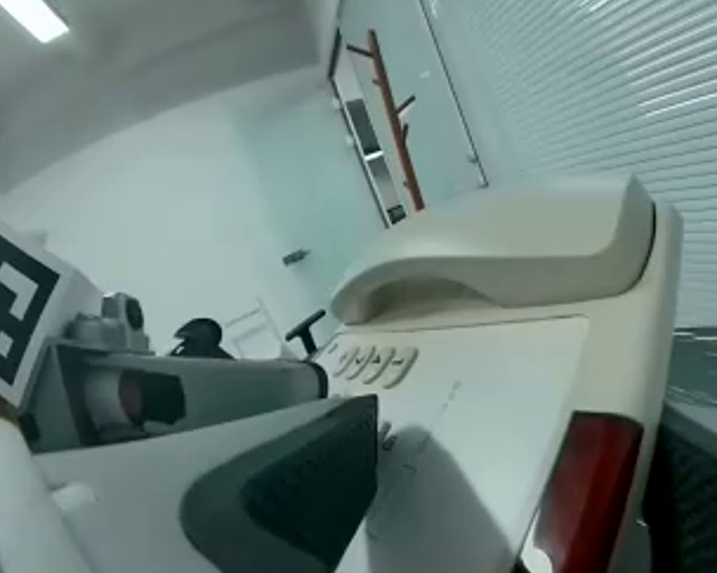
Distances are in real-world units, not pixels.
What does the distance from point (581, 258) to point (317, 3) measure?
3.244 meters

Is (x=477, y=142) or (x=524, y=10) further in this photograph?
(x=477, y=142)

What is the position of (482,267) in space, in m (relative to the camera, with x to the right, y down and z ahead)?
(0.033, -0.005, 0.093)

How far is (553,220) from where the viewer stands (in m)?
0.081

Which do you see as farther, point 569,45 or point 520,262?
point 569,45

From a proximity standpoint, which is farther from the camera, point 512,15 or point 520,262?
point 512,15

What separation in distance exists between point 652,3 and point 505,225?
68.4 cm

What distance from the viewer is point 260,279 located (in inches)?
134.17

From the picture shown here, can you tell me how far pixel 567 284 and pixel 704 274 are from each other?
2.417 ft

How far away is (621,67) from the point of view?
470 mm

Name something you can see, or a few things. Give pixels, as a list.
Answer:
- dark red panel (574, 515)

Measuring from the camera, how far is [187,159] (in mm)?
3197

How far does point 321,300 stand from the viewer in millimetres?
3493

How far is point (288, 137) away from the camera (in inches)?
128.17

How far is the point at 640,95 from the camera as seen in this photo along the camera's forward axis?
461 millimetres

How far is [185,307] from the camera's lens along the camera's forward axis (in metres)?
3.380

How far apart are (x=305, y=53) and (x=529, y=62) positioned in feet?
10.191

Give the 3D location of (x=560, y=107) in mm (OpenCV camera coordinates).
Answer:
(451, -431, 679)
